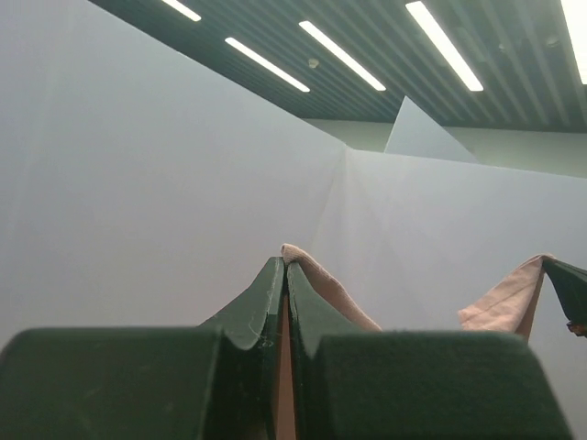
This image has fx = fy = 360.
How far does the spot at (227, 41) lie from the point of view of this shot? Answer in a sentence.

Measured from the camera, the spot at (227, 41) is 340.2 cm away.

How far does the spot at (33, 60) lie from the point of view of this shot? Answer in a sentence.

Measured from the camera, the spot at (33, 60) is 65.5 cm away.

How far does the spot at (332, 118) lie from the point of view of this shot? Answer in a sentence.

Measured from the camera, the spot at (332, 118) is 442.3 cm away.

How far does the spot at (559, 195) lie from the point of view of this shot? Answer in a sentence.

Measured from the camera, the spot at (559, 195) is 73.0 cm away.

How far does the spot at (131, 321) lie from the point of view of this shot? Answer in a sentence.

Measured from the camera, the spot at (131, 321) is 86.9 cm away.

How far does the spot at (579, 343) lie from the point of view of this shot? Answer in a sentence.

Measured from the camera, the spot at (579, 343) is 67.7 cm away.

